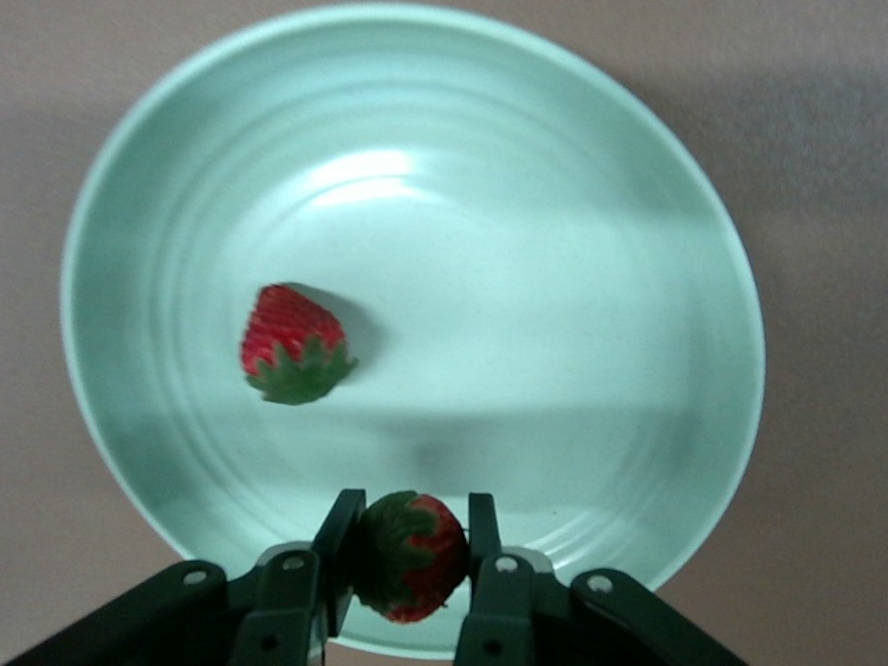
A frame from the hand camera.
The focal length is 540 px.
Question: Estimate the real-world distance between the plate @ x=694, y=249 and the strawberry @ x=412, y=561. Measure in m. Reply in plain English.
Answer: The straight-line distance between the plate and the strawberry is 0.102 m.

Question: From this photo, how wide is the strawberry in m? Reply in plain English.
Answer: The strawberry measures 0.029 m across.

